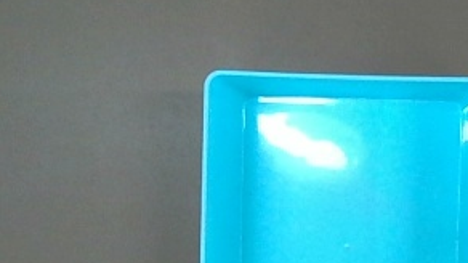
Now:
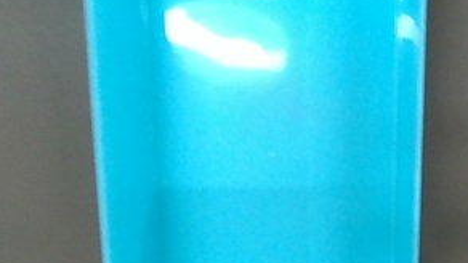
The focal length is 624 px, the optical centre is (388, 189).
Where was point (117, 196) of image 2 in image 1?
out of view
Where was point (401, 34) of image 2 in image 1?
[465, 142]
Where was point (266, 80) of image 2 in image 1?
[344, 179]
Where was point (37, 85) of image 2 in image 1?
[148, 180]
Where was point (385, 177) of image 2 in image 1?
out of view
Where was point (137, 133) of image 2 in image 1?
[231, 224]
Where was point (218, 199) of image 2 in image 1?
out of view
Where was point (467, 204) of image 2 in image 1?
out of view
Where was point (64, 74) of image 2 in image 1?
[172, 171]
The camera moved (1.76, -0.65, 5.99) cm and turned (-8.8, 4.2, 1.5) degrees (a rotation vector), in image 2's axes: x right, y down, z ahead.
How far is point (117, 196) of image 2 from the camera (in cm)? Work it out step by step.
Match in image 1: out of view, so can't triangulate
Depth ≈ 48.8 cm
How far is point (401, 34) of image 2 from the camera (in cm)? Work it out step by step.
Match in image 1: (465, 142)
Lens distortion: small
Without the rotation = (465, 142) rotated by (8.8, -4.2, -1.5) degrees = (418, 43)
Disparity in x = 418 - 401 = 17 px
Pixels from centre = 418 - 388 = 30 px
Depth = (focal length × move right - pixels from centre × move ahead) / disparity = (624 × 1.76 - 30 × 5.99) / 17 = (1098.24 - 179.7) / 17 = 918.54 / 17 = 54.0 cm
